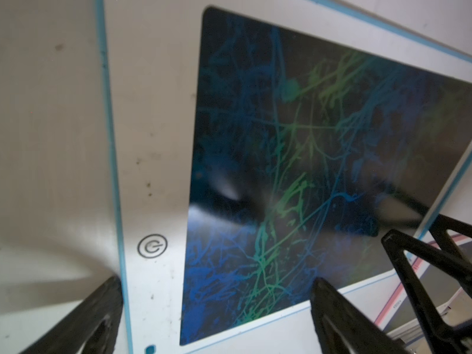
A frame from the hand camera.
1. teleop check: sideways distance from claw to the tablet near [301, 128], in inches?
1.6 inches right
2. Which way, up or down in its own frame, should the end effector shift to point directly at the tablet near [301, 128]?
Up
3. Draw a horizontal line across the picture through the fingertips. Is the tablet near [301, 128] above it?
Yes
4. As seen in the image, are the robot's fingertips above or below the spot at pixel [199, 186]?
Below
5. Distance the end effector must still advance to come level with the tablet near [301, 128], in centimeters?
Around 3.2 centimeters
